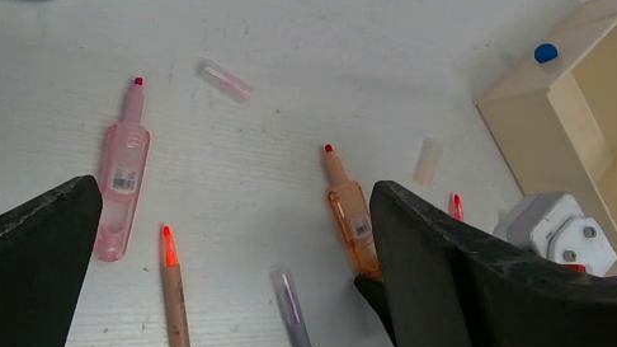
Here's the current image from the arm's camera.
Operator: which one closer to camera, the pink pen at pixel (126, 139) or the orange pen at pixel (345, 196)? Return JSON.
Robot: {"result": "pink pen"}
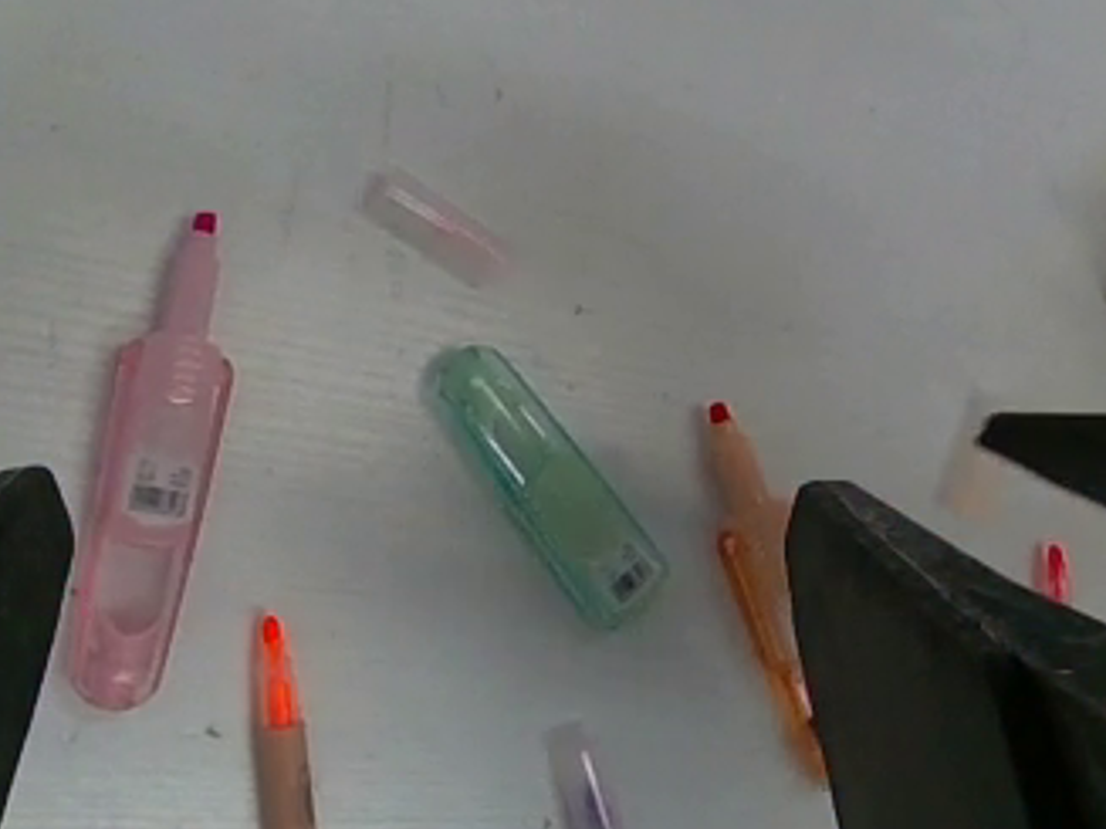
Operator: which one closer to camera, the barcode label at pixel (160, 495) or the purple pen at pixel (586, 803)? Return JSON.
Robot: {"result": "barcode label"}
